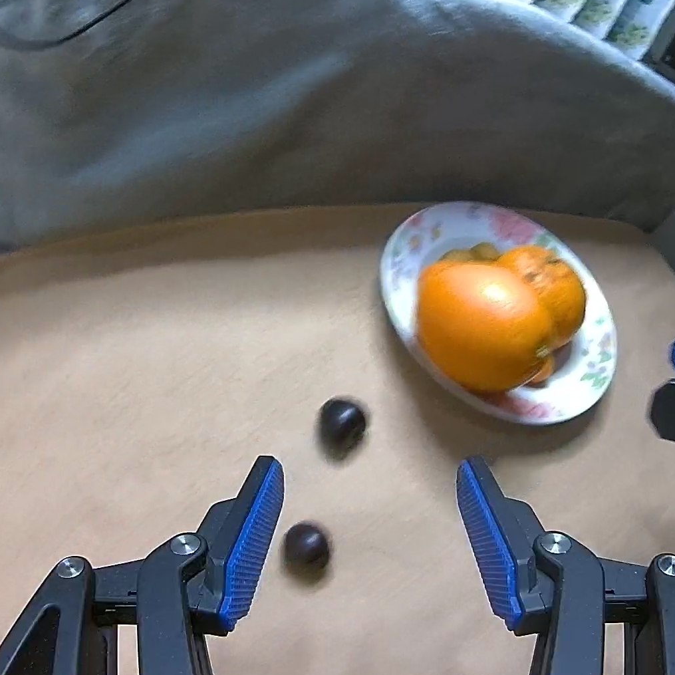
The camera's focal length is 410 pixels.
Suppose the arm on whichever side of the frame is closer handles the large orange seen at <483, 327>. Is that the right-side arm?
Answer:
yes
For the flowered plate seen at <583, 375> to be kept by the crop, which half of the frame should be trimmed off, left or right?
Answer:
left
